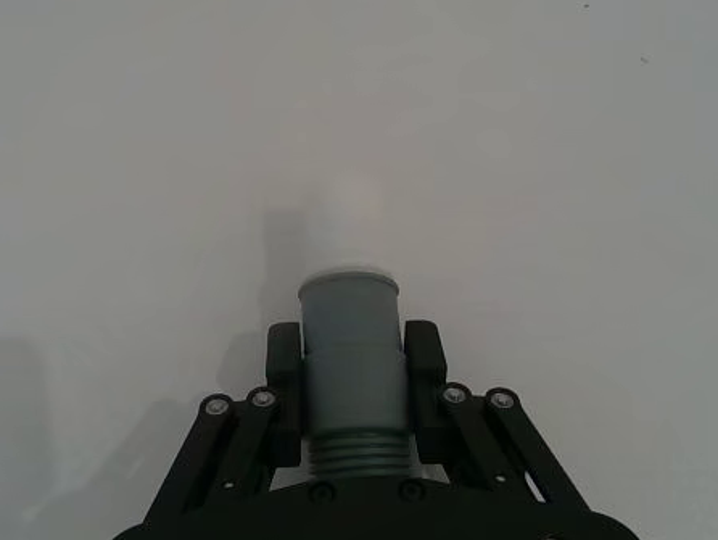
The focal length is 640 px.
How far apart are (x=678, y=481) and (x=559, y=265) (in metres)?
0.067

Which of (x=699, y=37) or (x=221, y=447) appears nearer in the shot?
(x=221, y=447)

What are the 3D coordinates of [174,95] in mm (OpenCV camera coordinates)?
(-62, -58, 210)

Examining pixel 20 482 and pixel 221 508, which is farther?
pixel 20 482

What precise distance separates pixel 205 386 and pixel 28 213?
0.078m

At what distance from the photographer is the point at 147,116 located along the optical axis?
0.206 meters

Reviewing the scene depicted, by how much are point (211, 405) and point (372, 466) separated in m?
0.041

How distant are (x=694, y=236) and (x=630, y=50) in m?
0.075

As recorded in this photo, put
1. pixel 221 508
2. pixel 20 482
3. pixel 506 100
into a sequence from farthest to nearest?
pixel 506 100 → pixel 20 482 → pixel 221 508

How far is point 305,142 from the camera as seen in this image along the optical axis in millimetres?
206

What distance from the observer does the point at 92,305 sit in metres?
0.178

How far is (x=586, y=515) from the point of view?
0.372ft

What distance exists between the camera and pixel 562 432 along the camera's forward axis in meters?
0.173

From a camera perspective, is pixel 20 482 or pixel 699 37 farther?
pixel 699 37

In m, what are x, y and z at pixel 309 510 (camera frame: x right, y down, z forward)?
(-0.009, 0.044, 0.114)

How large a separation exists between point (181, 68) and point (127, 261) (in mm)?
73

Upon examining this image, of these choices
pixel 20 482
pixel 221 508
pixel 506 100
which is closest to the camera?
pixel 221 508

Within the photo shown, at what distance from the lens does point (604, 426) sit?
17.5 centimetres

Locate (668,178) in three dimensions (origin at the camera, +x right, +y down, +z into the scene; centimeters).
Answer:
(10.2, -3.0, 21.2)

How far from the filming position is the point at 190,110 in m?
0.208

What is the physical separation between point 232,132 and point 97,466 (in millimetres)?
109

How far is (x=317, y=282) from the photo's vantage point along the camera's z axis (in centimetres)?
16.6

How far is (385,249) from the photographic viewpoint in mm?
193
